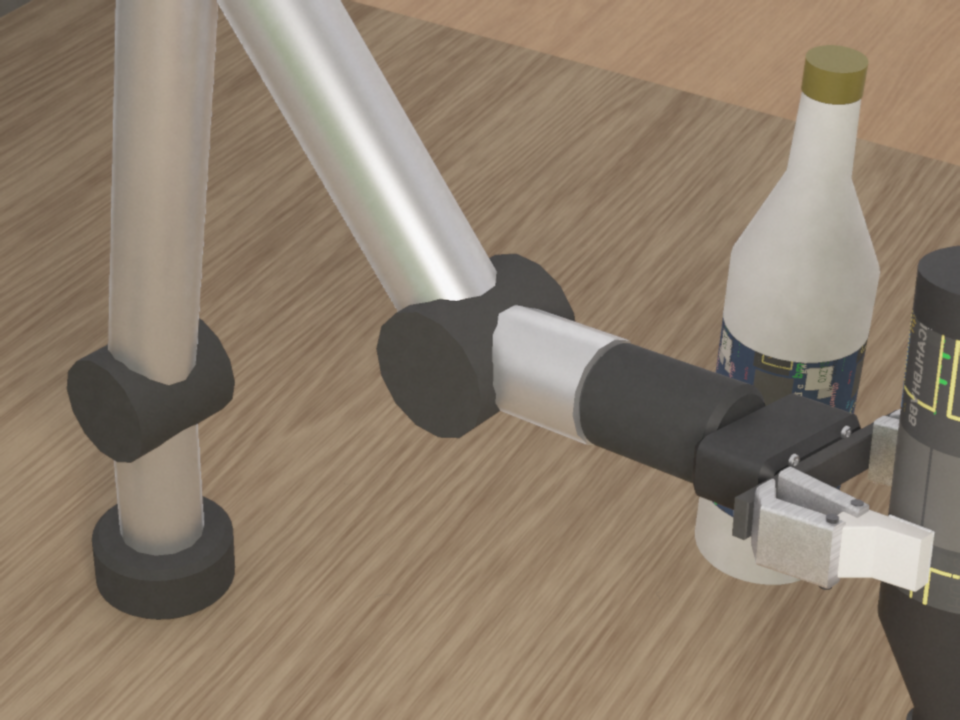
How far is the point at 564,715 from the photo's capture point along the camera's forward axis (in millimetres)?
968

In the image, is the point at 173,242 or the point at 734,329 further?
the point at 734,329

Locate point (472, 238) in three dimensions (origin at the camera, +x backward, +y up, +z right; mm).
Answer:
(-784, 50, -3)

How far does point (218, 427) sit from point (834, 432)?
54.1 cm

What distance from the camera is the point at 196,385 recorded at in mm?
954

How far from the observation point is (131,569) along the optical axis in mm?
996

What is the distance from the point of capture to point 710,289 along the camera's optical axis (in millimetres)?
1302

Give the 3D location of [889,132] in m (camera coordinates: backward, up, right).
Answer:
(-2.959, 0.352, 0.634)

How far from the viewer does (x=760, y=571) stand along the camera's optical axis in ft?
3.448

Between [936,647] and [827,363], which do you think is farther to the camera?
[827,363]

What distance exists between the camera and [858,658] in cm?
101.0

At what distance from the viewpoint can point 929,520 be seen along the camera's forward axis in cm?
62.9

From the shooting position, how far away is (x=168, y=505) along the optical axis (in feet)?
3.240

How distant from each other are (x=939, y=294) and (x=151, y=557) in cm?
52.5

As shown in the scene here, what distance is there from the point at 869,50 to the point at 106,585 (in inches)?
95.68

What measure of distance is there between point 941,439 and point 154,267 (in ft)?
1.358

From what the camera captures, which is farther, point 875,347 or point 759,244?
point 875,347

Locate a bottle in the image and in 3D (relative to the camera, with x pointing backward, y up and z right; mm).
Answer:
(800, 281), at (-948, 39, 159)
